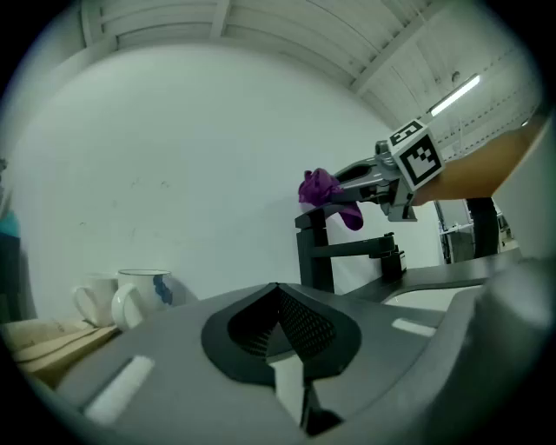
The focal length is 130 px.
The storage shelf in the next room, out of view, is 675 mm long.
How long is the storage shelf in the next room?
675 mm

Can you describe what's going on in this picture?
A wide-angle view looks across a grey tabletop, with a dark gripper in the foreground and white mugs off to the left. On the right, an arm reaches in with a device that carries black-and-white square markers and holds something purple next to a black stand. A plain white wall and a white ceiling with a bright strip light fill the background.

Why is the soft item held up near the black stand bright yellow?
It isn't yellow; the soft item held near the black stand is purple.

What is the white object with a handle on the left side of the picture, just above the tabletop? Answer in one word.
Mug

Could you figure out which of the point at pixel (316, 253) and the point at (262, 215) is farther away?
The point at (262, 215)

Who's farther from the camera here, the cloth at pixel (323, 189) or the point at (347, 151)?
The point at (347, 151)

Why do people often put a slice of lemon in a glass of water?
It gives the water a fresh, slightly tangy flavor.

